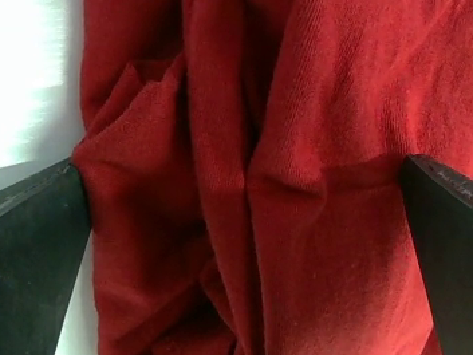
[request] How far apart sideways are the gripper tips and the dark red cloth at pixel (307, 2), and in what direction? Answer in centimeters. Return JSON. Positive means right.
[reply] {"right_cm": 1.4}
